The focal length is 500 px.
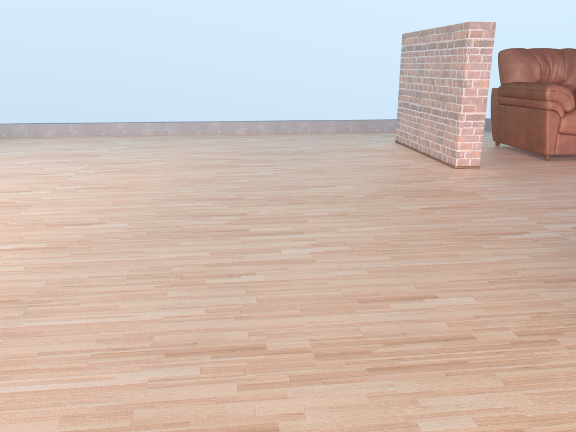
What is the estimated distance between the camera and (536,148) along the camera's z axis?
13.9 ft

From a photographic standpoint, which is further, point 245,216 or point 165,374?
point 245,216

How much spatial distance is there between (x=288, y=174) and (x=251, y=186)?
1.45 feet

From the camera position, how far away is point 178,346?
1399 mm

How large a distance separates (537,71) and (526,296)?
3.59 m

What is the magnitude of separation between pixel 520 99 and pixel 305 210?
2.70 meters

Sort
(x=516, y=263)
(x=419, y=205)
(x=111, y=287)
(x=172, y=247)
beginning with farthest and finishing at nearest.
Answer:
(x=419, y=205)
(x=172, y=247)
(x=516, y=263)
(x=111, y=287)

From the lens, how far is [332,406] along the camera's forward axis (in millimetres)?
1155

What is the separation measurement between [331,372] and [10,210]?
220 cm

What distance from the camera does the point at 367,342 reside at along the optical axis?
142 centimetres

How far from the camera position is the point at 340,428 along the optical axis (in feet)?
3.56

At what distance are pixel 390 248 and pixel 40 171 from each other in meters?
2.79

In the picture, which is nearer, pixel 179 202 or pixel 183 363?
pixel 183 363

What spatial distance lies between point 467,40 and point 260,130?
2.74 metres

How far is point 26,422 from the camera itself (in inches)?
43.3

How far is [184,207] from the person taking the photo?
109 inches

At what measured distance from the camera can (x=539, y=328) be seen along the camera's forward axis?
59.1 inches

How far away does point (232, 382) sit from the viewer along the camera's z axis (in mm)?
1243

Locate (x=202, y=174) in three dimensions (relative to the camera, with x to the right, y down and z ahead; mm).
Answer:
(-620, -305, 3630)

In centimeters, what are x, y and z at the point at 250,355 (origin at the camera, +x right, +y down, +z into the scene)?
(-10, 38, 136)

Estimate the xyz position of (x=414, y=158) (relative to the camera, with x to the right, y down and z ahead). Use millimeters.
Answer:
(1078, -485, 4240)

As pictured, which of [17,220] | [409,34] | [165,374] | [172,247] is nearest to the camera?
[165,374]

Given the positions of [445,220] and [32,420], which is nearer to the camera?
[32,420]
